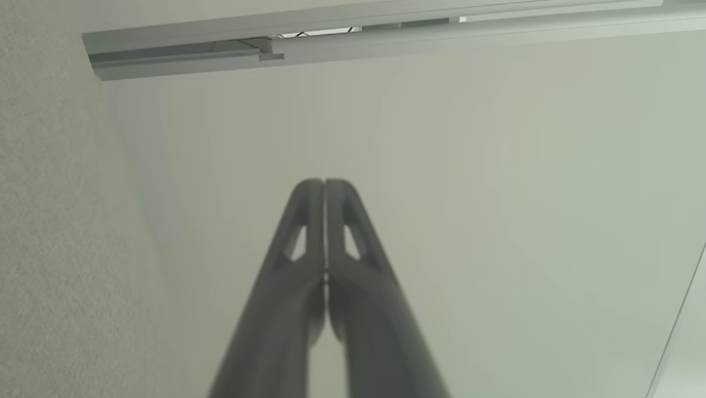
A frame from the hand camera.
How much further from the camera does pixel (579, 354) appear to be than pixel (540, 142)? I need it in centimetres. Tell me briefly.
Pixel (579, 354) is 31.5 cm farther back.

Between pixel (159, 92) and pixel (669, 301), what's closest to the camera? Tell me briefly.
It looks like pixel (159, 92) is nearer.

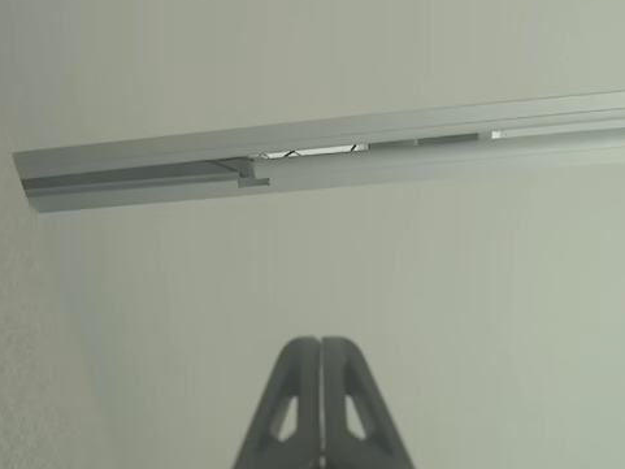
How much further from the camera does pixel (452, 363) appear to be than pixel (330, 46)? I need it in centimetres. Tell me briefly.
Pixel (452, 363) is 17.9 cm farther back.

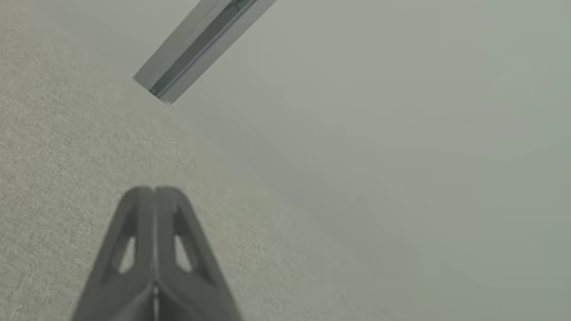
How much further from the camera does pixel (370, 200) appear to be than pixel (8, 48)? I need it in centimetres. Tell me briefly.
Pixel (370, 200) is 55.0 cm farther back.

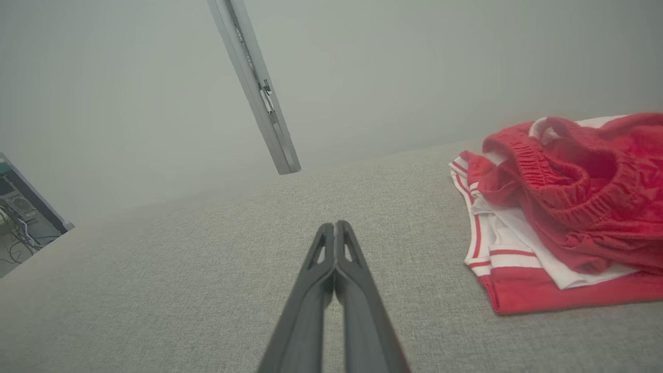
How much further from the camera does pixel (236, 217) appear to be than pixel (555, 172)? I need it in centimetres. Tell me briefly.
Pixel (236, 217) is 16.4 cm farther back.

